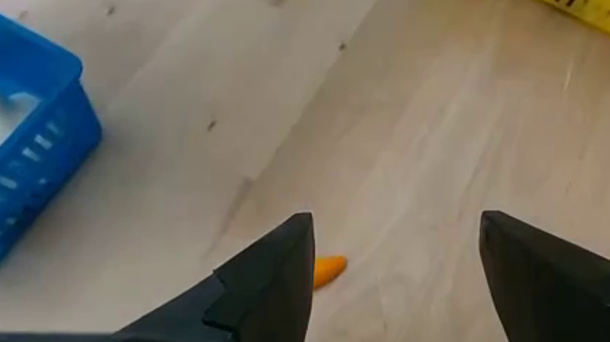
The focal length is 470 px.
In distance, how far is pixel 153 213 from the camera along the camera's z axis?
232 mm

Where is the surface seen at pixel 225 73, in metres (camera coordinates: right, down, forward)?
(-0.043, -0.053, 0.258)

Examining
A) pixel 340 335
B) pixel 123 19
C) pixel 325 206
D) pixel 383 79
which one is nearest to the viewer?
pixel 340 335

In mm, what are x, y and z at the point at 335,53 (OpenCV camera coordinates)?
(18, -66, 258)

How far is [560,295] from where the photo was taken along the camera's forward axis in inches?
2.70

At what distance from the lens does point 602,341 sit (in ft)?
0.194

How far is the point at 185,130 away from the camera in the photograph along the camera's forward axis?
0.810ft

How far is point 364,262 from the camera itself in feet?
0.707

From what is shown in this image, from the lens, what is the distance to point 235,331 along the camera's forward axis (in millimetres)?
62

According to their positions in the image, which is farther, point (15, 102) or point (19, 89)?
point (19, 89)

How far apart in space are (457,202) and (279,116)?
101 millimetres

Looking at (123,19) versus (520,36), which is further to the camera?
(123,19)

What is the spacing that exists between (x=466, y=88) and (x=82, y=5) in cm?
22.7

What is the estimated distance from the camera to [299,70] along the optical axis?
0.256 metres

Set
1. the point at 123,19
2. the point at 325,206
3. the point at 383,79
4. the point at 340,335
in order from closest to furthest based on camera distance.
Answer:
the point at 340,335 < the point at 325,206 < the point at 383,79 < the point at 123,19

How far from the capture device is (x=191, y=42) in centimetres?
26.7

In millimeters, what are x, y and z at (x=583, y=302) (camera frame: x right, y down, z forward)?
(40, 19, 63)

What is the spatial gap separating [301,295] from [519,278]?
0.042m

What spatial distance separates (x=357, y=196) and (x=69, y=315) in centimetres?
14.0

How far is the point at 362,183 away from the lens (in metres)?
0.229

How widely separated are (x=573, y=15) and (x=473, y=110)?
0.298ft

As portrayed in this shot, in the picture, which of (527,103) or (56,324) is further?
(527,103)

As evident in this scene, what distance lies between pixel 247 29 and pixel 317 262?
0.140 m
